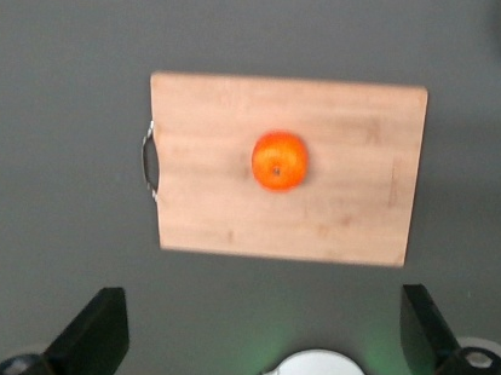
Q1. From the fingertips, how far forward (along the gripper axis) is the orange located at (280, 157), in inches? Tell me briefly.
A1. Roughly 14.4 in ahead of the tips.

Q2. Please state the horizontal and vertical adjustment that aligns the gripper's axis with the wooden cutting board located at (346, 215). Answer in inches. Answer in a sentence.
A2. It's 3.0 in right and 2.9 in down in the gripper's frame.

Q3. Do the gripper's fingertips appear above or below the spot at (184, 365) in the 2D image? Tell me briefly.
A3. The gripper's fingertips appear above the spot at (184, 365) in the 2D image.

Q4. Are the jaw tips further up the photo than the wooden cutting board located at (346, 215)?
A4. No.

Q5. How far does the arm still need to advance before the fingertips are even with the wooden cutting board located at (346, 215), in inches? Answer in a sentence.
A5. I'd say 17.1 in.

